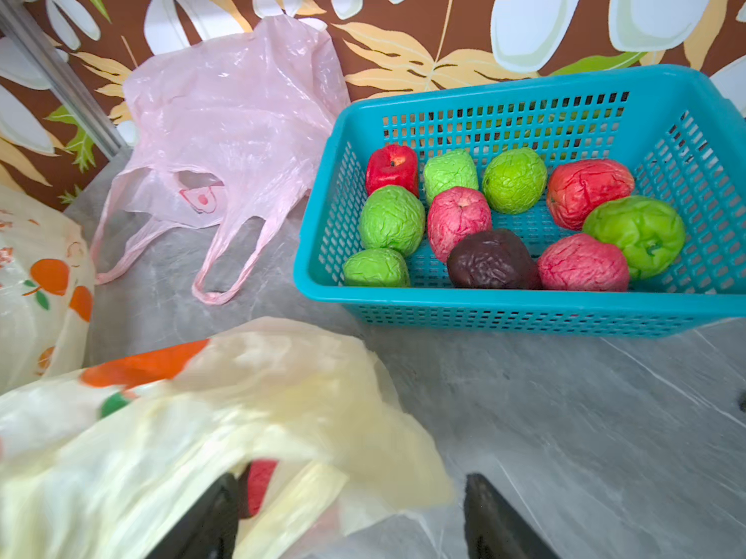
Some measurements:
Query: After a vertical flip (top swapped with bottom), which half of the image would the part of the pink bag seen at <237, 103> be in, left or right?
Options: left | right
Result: left
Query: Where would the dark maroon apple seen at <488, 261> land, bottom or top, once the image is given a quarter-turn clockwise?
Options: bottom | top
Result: bottom
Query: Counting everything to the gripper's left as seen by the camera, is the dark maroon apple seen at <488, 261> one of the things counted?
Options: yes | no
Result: no
